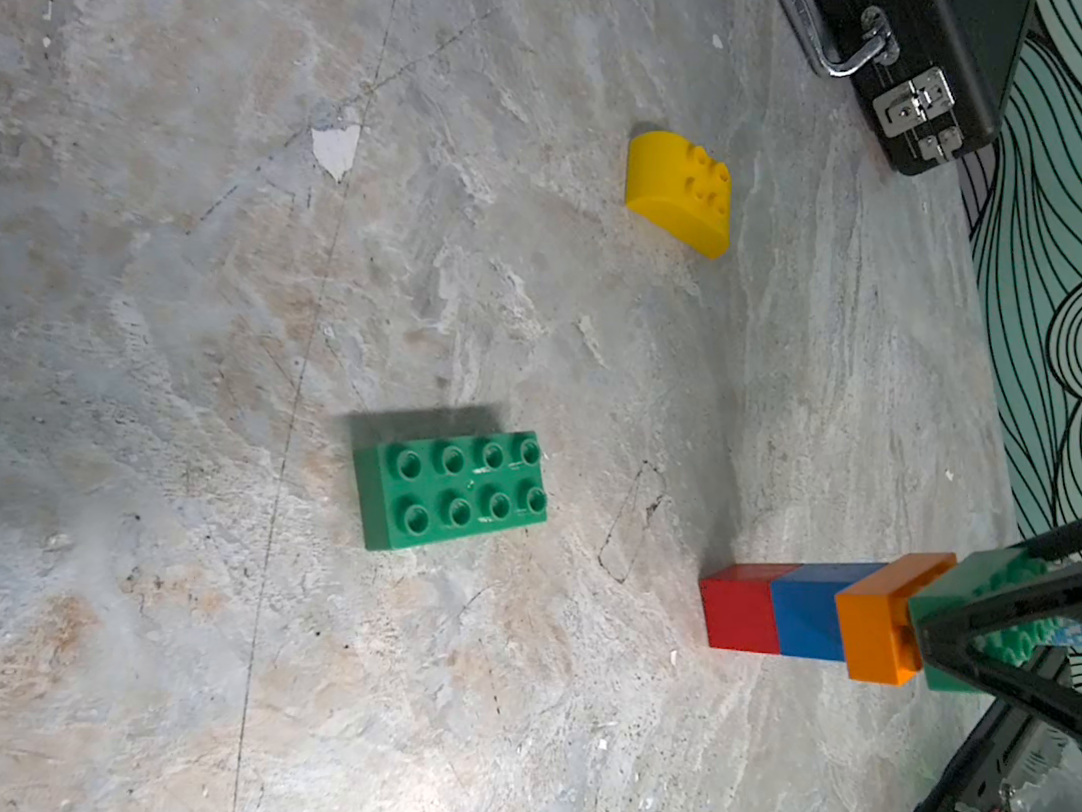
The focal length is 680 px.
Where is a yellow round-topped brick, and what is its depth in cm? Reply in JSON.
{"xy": [680, 193], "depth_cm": 30.9}
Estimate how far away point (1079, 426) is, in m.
0.62
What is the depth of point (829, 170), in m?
0.43
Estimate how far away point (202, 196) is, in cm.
20.1
